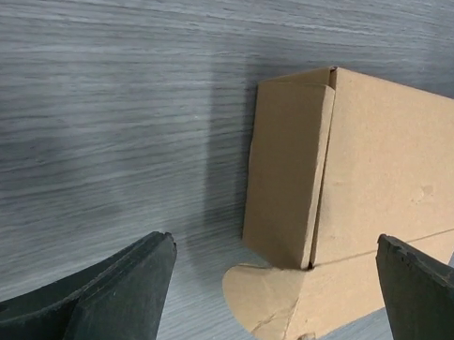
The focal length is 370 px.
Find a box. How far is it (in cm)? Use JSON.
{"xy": [361, 156], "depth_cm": 17.9}
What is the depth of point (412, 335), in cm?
11.0
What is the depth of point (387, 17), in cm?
24.5
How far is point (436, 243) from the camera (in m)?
0.259
